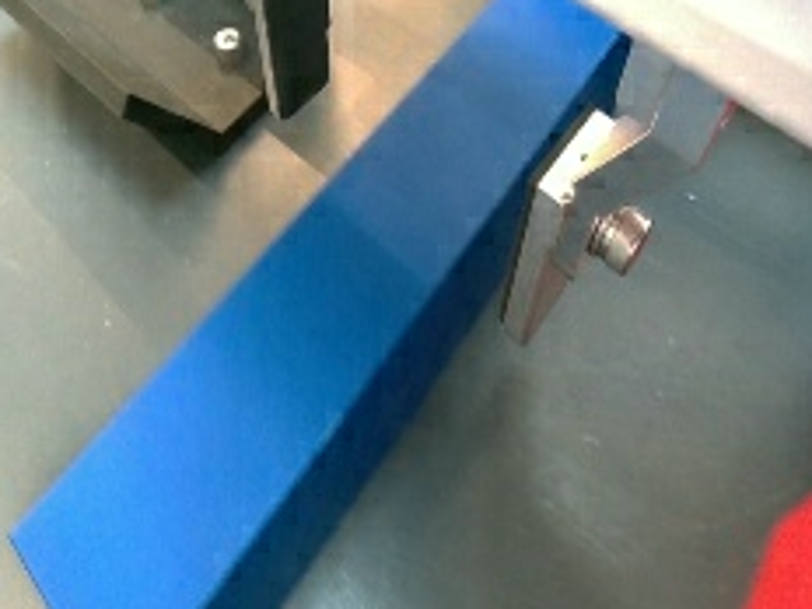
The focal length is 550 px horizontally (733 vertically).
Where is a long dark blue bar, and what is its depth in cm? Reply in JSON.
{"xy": [169, 547], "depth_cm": 10.2}
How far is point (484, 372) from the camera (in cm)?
15.5
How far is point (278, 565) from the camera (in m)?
0.118
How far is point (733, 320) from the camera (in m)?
0.158
